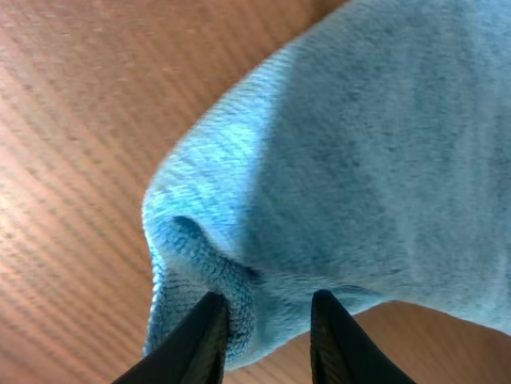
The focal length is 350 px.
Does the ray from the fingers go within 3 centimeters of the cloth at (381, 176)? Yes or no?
No
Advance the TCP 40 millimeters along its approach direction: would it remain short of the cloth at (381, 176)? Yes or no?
No
